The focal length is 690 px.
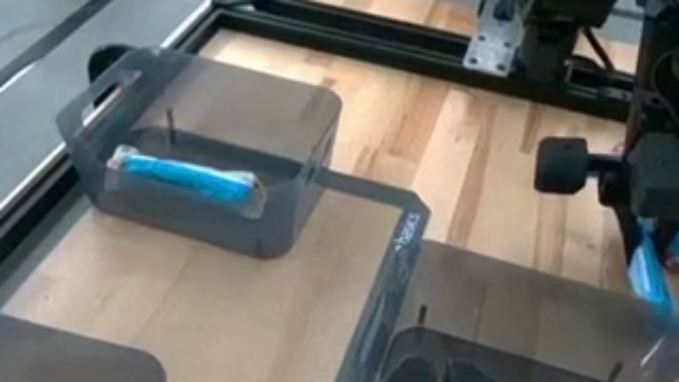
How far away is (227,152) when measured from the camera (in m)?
0.645

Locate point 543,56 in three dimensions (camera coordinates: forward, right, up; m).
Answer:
(0.742, 0.217, 0.141)

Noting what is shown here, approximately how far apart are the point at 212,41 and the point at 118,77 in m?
0.177

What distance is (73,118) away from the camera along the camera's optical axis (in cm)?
56.0

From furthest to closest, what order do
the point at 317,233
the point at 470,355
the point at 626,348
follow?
the point at 317,233
the point at 470,355
the point at 626,348

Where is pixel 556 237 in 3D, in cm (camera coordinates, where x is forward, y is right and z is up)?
(58.9, 18.8, -4.1)

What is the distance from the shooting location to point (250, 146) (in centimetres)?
64.8

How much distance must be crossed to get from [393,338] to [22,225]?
0.305 metres

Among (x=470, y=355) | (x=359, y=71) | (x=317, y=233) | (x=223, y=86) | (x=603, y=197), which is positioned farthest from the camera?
(x=359, y=71)

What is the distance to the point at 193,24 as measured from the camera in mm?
788

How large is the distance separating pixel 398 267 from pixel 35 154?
5.680 ft

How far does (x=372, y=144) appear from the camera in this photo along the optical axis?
0.674 meters

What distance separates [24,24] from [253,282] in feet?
7.598

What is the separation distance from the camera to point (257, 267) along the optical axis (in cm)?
54.4

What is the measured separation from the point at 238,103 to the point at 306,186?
0.127 m

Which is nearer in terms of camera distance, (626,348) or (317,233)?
(626,348)

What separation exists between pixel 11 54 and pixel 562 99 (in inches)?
83.34

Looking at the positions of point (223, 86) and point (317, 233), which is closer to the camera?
point (317, 233)

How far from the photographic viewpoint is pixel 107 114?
0.607 meters

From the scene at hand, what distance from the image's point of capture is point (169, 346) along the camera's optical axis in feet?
1.583

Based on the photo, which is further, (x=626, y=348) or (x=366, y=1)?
(x=366, y=1)

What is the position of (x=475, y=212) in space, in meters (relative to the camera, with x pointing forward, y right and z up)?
(0.608, 0.120, -0.020)

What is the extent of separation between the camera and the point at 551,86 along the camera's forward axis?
742 millimetres
